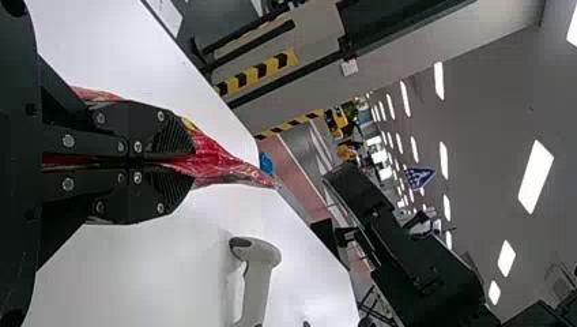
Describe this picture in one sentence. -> A black gripper holds a shiny red package over a white table with a pale handheld scanner on it, in a large room with bright ceiling lights.
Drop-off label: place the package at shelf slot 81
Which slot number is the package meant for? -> Slot 81
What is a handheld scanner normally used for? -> It is normally used to read barcodes on items.
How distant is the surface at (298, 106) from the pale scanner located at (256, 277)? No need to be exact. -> around 2.4 m
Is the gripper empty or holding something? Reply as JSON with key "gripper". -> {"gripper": "holding something"}
